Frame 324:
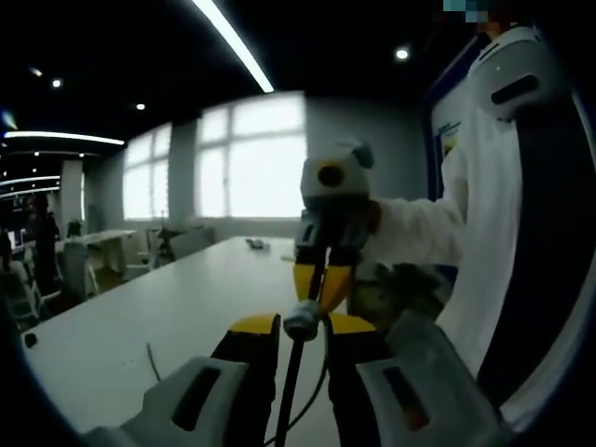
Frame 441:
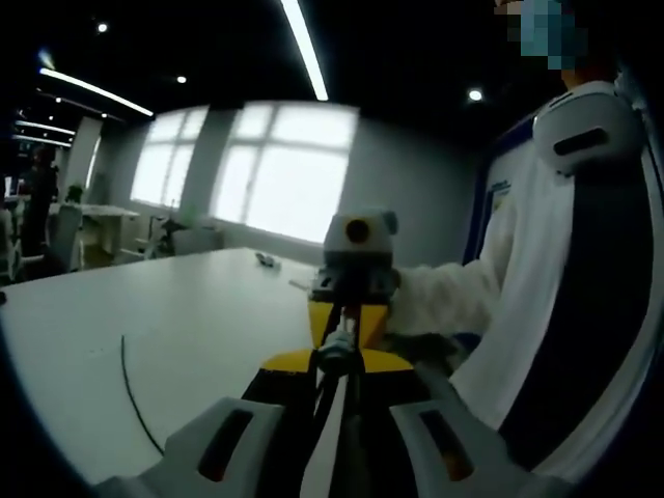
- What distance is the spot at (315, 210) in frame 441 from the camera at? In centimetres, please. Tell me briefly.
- Its depth is about 244 centimetres.
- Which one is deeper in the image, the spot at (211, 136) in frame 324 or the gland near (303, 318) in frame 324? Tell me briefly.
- My answer is the spot at (211, 136) in frame 324.
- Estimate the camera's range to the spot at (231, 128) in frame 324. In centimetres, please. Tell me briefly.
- The depth is 240 centimetres.
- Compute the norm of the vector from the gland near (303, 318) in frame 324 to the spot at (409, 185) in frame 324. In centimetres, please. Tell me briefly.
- 248 centimetres or so.
